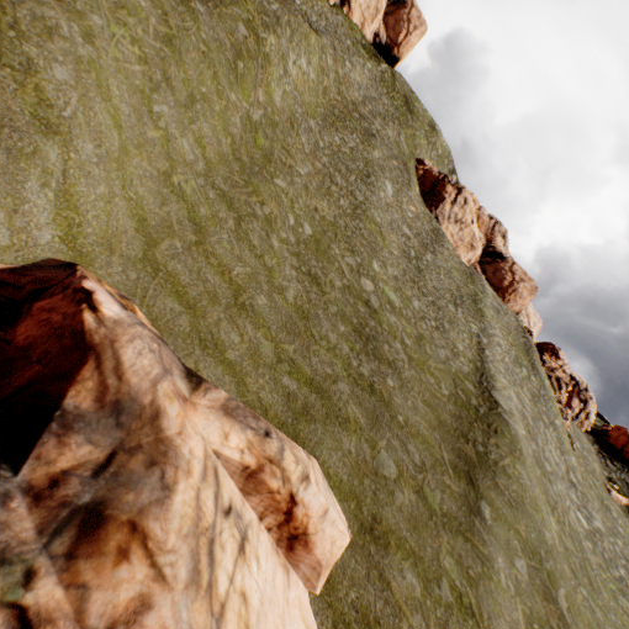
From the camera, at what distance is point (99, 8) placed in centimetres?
1464

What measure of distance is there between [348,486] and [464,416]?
12854 mm

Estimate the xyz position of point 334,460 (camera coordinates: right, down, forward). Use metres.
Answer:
(0.76, 5.56, 15.42)

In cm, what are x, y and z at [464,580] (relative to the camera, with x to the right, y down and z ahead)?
(572, 1014, 1578)

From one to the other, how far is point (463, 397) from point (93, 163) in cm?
2458

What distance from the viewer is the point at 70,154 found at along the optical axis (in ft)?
37.4

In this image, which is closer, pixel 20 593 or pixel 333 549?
pixel 20 593

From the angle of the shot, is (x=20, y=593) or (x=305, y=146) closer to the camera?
(x=20, y=593)

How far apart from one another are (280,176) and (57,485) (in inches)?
891

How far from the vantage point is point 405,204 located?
44.3 metres

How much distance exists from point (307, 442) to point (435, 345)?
56.2 feet

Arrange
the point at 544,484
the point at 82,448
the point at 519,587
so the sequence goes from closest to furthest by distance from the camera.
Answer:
the point at 82,448, the point at 519,587, the point at 544,484

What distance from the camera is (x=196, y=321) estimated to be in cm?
1428

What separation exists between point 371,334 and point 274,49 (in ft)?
73.6

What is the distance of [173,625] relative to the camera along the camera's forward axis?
6083 mm

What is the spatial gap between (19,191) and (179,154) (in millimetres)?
8700

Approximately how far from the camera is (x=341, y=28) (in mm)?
55414

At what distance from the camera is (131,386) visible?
7901 millimetres

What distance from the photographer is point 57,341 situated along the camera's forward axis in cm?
769

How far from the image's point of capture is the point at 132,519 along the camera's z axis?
644 centimetres

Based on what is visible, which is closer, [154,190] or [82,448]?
[82,448]

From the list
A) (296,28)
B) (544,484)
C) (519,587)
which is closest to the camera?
(519,587)

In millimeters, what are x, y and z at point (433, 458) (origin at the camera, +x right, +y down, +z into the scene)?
(5857, 7051, 20025)
